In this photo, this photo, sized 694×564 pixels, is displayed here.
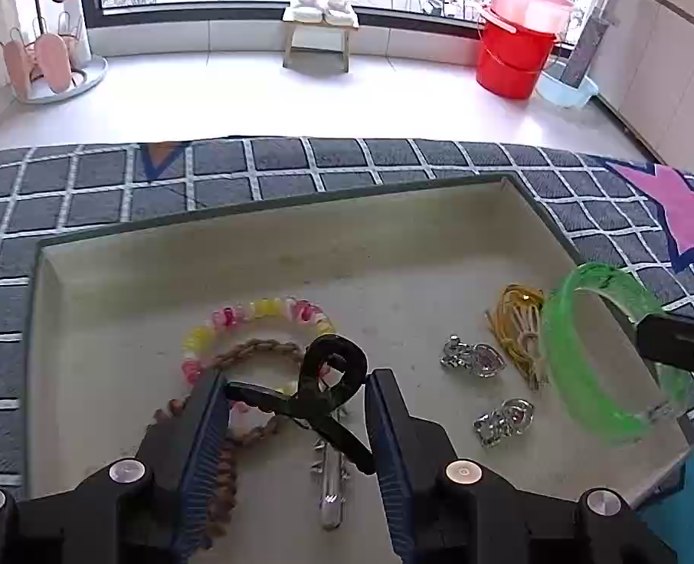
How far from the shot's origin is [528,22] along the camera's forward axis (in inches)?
59.78

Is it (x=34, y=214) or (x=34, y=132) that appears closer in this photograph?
(x=34, y=214)

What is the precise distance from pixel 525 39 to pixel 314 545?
187.0 cm

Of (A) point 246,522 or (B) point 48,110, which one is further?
(B) point 48,110

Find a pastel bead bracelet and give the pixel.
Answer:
(262,310)

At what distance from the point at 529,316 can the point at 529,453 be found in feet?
0.261

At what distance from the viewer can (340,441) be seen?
0.120m

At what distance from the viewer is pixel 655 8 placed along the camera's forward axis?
4.539 feet

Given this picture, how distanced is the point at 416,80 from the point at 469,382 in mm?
1741

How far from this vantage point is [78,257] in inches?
8.56

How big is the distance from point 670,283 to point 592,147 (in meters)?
1.594

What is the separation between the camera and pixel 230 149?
0.324 m

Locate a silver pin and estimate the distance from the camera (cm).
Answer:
(331, 485), 18.5 cm

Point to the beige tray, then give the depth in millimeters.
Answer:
[292, 244], 259 millimeters

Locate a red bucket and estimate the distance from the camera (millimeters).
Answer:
[518, 56], 1619 millimeters

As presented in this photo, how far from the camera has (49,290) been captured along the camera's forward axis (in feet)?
0.677

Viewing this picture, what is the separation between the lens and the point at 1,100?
51.96 inches

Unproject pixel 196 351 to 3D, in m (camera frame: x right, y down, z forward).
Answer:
(-0.067, 0.032, 0.204)

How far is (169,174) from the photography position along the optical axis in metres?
0.302

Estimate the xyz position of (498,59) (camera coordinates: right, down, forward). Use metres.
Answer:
(0.622, -0.871, 1.668)

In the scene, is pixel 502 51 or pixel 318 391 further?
pixel 502 51
